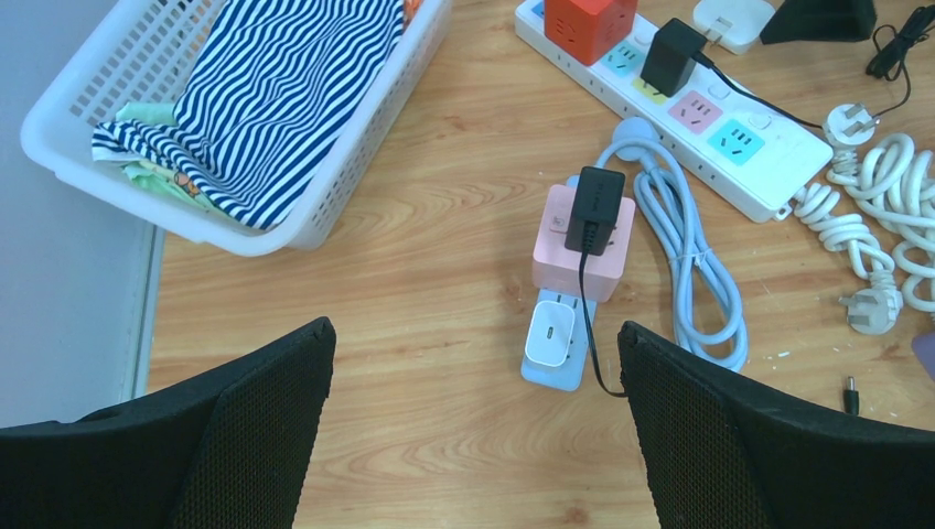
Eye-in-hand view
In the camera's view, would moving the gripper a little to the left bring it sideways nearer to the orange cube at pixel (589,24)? no
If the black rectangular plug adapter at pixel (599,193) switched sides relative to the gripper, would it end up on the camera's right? no
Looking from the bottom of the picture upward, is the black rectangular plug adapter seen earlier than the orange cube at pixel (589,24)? yes
